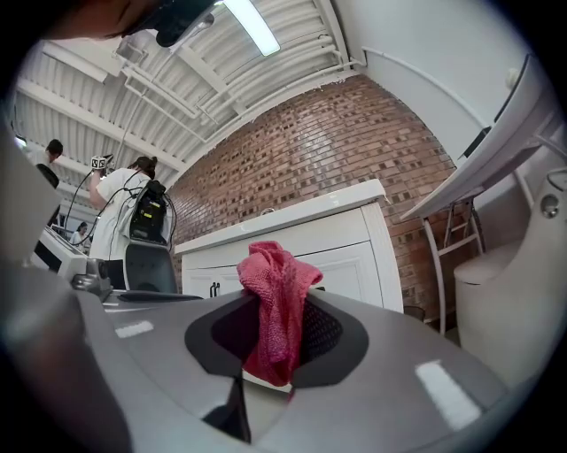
Question: Let me know the depth of the surface at (246, 341). Answer in millimetres. No need to be exact. Say it as you would aloud.
Answer: seventy-seven millimetres

Question: Let me know the depth of the surface at (252, 216). Answer in millimetres. No need to be exact. Say it as you would aloud.
Answer: one thousand one hundred eighty millimetres

Question: Let me know the depth of the surface at (297, 318). Answer in millimetres. No need to be exact. Say it as you would aloud.
Answer: eighty-six millimetres

Question: Let me know the depth of the surface at (172, 142). Answer in millimetres. No need to be exact. Say it as you would aloud.
Answer: one thousand eight hundred ninety-one millimetres

Question: Let me know the depth of the surface at (310, 172). Answer in millimetres. No need to be exact. Say it as you would aloud.
Answer: one thousand twenty-five millimetres

Question: Let me know the depth of the surface at (221, 284). Answer in millimetres. No need to be exact. Say it as you would aloud.
Answer: four hundred ninety-six millimetres

Question: Give me the range from the camera to the surface at (278, 193). Answer in millimetres. No need to be exact. Say it as you would aloud.
Answer: one thousand one hundred ten millimetres

Question: Give the 3D distance separating the surface at (297, 318) and the surface at (172, 142). Answer in millimetres. No need to be exact. Say it as you would aloud.
Answer: three thousand two hundred eighteen millimetres

